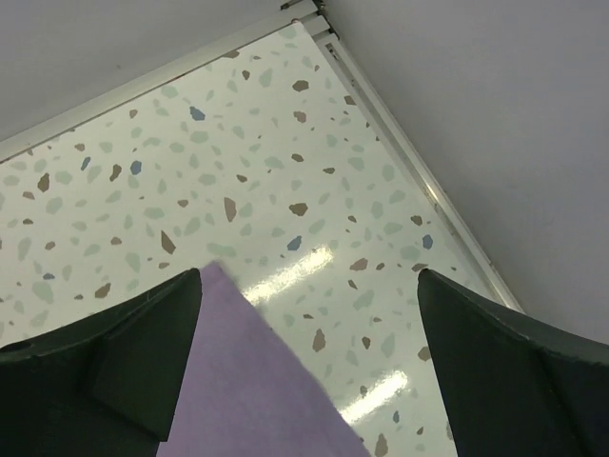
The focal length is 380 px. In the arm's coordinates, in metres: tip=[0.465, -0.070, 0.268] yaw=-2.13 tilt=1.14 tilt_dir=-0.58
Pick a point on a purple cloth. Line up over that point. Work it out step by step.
Purple cloth: at (250, 402)
Spot straight below the gripper: (300, 313)
Error right in the picture: about -0.049 m
Error up in the picture: about -0.086 m
Picture right, in the arm's axes = (cos(yaw), sin(yaw)) = (cos(-2.13), sin(-2.13)) = (-0.531, -0.848)
Picture up, in the arm's axes = (-sin(yaw), cos(yaw)) = (0.848, -0.531)
Move = error right * picture right + error up * picture up = -0.049 * (-0.531, -0.848) + (-0.086) * (0.848, -0.531) = (-0.047, 0.087) m
Target = tip + move = (0.465, -0.070) + (-0.047, 0.087) = (0.418, 0.017) m
Length of the move = sqrt((-0.047)^2 + 0.087^2) = 0.099 m
Lined up before the move (within 0.02 m)? 0.099 >= 0.02, so no
